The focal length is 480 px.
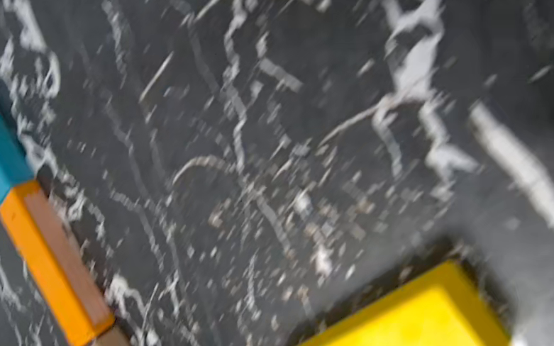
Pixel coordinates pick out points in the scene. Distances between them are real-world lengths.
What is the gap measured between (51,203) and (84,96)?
7.5 centimetres

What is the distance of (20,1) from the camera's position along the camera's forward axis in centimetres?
23.8

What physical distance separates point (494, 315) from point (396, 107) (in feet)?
0.22

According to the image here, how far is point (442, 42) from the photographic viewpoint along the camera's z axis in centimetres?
12.8

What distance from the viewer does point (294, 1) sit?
0.496 feet

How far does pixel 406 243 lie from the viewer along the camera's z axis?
15.7 centimetres

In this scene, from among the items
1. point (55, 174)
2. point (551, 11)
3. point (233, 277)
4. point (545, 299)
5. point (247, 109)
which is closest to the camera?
point (551, 11)

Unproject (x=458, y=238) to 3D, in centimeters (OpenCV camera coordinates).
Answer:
(5.6, 1.8, 14.6)

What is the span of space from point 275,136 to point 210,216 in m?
0.05

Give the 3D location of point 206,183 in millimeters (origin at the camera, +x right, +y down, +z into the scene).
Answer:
(-28, 3, 202)

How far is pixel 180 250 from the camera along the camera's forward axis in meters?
0.23

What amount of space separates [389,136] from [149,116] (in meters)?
0.11

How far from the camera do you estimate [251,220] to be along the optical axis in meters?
0.19

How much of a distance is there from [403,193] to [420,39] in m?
0.05

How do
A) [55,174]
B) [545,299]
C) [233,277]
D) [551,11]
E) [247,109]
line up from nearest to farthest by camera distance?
[551,11] < [545,299] < [247,109] < [233,277] < [55,174]

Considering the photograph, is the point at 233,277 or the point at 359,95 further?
the point at 233,277

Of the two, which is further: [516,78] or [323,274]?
[323,274]

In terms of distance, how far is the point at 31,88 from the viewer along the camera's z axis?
256mm

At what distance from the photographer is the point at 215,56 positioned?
178mm

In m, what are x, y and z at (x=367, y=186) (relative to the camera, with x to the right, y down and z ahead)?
(0.031, 0.004, 0.158)

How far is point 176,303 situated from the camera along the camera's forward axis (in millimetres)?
240

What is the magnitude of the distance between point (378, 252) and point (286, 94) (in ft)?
0.20

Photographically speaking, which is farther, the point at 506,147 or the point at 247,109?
the point at 247,109
